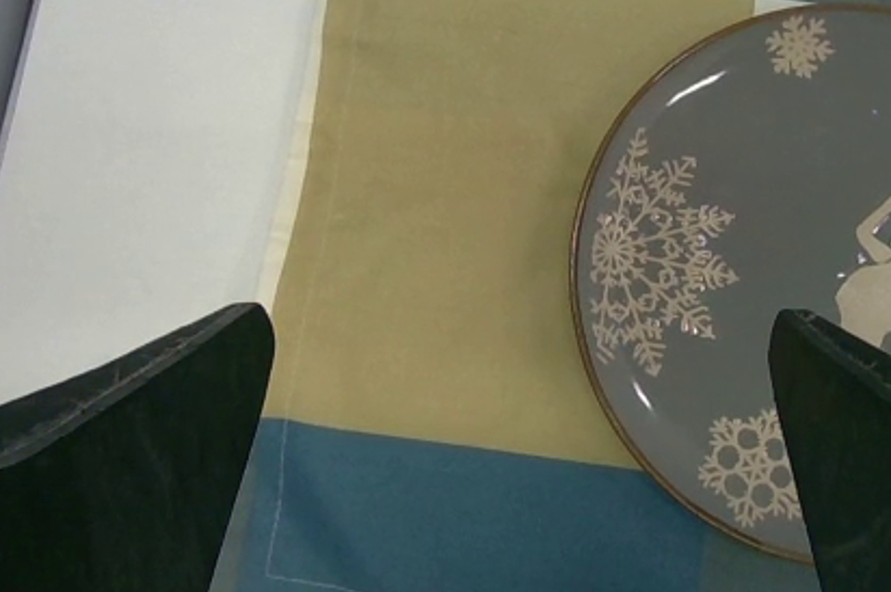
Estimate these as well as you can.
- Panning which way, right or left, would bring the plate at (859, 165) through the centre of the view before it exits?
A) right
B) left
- A) right
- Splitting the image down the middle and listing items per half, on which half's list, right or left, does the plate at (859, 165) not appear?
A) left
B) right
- A) left
